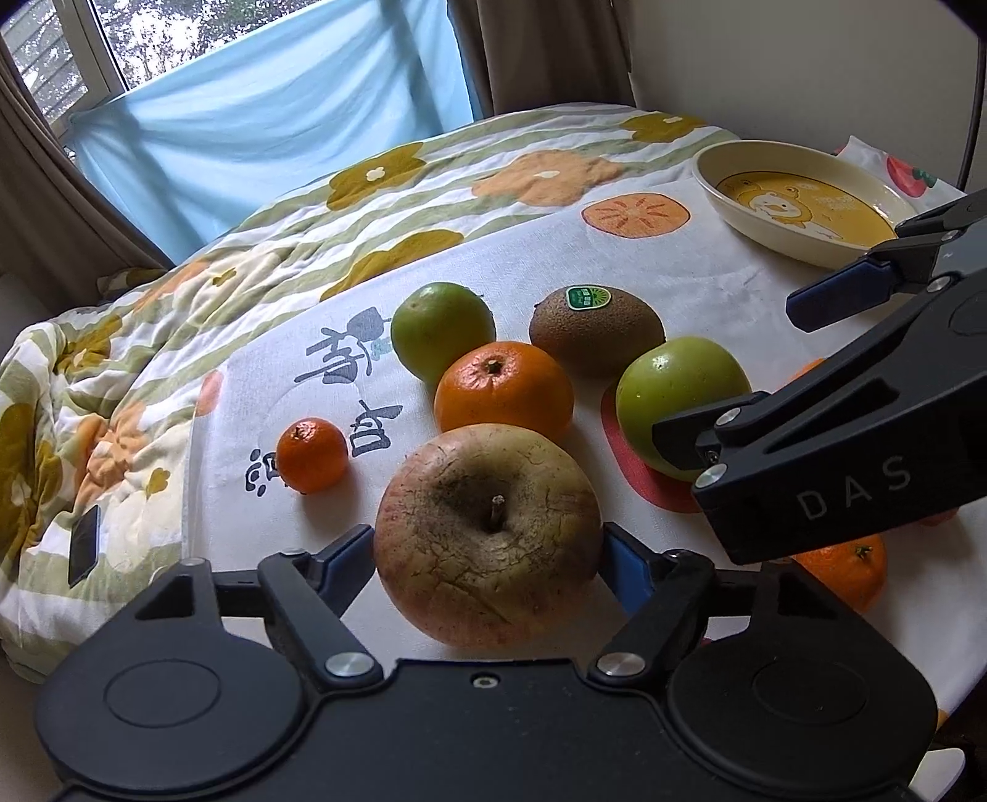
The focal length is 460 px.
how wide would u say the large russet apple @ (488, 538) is 6.3 centimetres
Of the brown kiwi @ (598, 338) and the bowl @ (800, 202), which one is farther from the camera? The bowl
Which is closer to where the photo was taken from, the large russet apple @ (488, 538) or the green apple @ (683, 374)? The large russet apple
